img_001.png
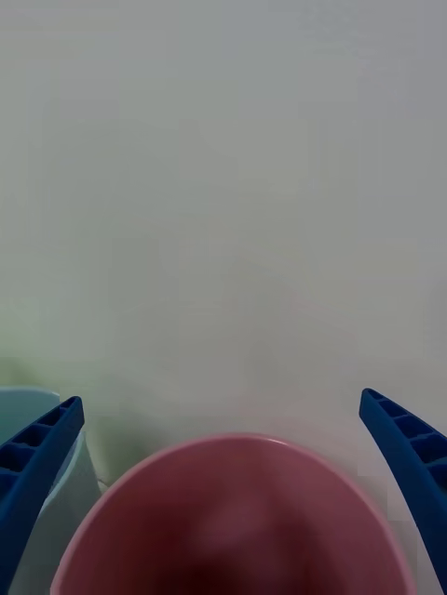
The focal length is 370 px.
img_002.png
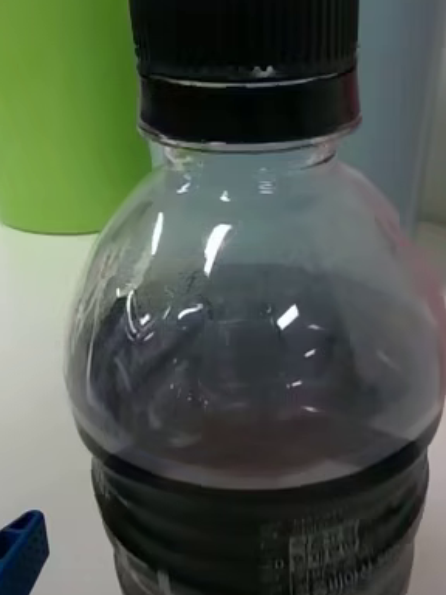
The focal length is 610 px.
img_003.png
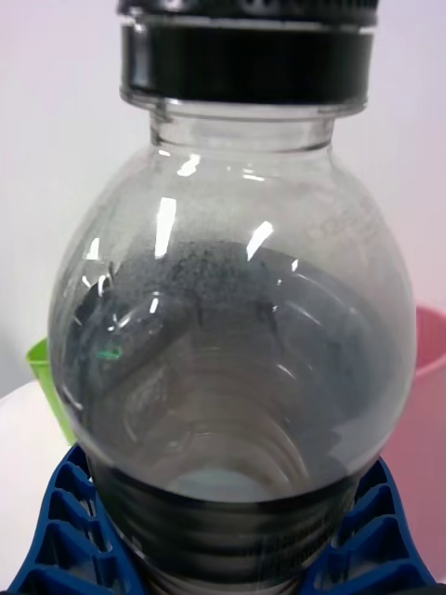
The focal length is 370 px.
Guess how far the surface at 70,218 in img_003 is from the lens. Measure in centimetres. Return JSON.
{"value_cm": 62.2}
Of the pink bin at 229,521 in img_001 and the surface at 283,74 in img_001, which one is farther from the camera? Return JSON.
{"value": "pink bin at 229,521 in img_001"}
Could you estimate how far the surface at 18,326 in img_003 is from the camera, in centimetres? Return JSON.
{"value_cm": 90.0}
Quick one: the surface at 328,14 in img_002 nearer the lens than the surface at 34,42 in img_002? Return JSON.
{"value": true}
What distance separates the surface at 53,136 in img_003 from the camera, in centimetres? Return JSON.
{"value_cm": 56.7}
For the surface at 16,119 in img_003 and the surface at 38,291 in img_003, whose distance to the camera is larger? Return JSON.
{"value": "surface at 38,291 in img_003"}
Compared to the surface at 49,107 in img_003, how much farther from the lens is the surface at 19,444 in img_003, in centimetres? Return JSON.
{"value_cm": 17.2}
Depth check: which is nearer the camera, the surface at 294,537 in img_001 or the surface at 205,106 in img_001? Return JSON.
{"value": "surface at 205,106 in img_001"}
